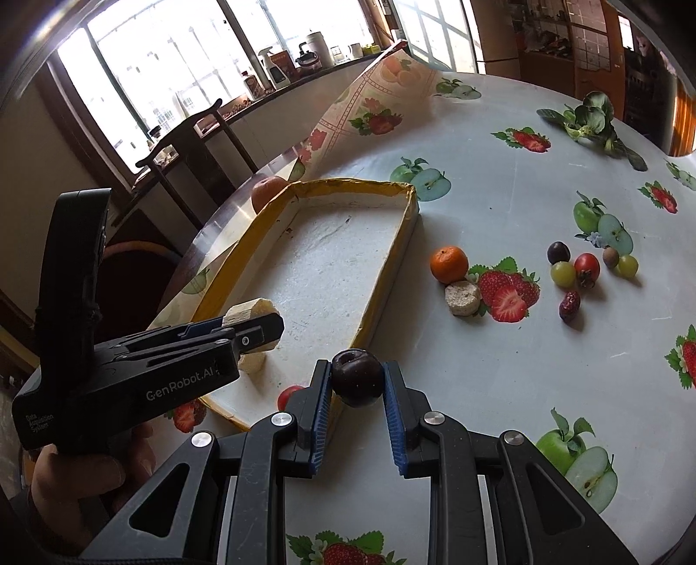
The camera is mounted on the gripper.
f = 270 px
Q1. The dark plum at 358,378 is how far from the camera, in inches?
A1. 4.3 inches

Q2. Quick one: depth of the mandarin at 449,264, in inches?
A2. 8.7 inches

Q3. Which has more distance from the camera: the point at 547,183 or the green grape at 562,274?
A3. the point at 547,183

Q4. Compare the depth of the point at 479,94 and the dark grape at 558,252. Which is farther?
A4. the point at 479,94

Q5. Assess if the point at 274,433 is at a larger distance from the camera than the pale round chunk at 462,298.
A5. no

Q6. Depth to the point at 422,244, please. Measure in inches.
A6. 10.9 inches

